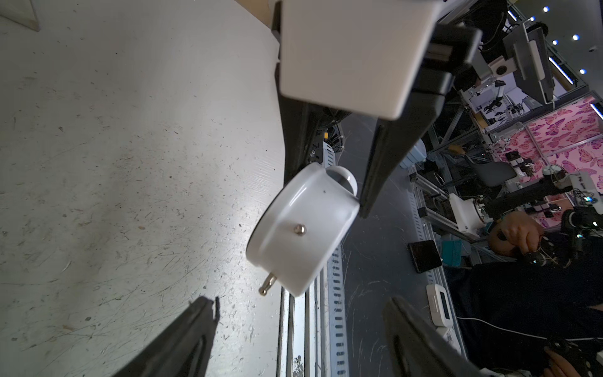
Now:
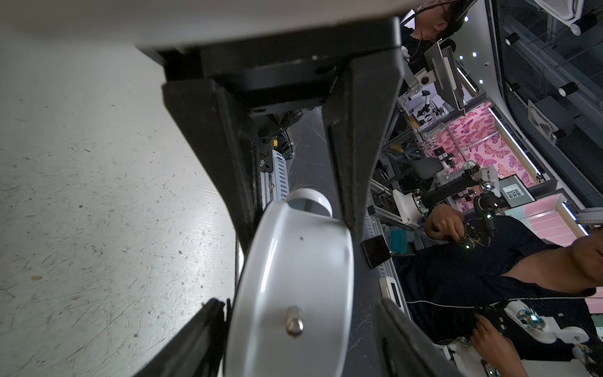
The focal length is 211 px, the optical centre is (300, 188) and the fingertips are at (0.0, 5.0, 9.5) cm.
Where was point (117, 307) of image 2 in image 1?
[192, 261]
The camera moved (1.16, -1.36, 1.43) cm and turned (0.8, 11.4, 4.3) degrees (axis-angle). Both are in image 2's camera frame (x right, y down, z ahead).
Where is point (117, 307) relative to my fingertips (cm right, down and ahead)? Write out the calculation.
Match in image 1: (192, 261)
Lens distortion: small, but non-square pixels can throw off triangulation
Depth by eye: about 21.2 cm
Right of the camera: about -18.5 cm
Down from the camera: about 11.3 cm
From the fingertips = (right, down, depth) - fingertips = (-18.5, 11.3, 21.2) - (0.0, 5.0, 9.5) = (-18.5, 6.3, 11.7) cm
Between the fingers? no
